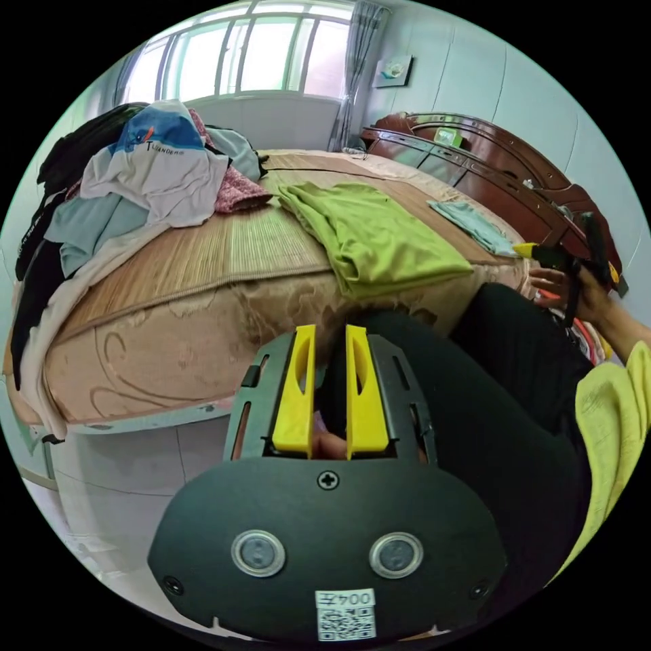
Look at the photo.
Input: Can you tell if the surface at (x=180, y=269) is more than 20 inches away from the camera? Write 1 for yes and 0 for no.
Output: 0
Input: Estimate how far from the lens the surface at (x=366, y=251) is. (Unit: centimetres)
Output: ~29.8 centimetres
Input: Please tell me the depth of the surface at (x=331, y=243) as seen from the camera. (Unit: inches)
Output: ~11.7 inches
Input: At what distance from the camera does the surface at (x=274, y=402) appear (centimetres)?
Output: ~7.4 centimetres
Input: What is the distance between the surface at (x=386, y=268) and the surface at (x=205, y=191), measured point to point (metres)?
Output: ~0.540 metres
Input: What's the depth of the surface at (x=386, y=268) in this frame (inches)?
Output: ~11.5 inches
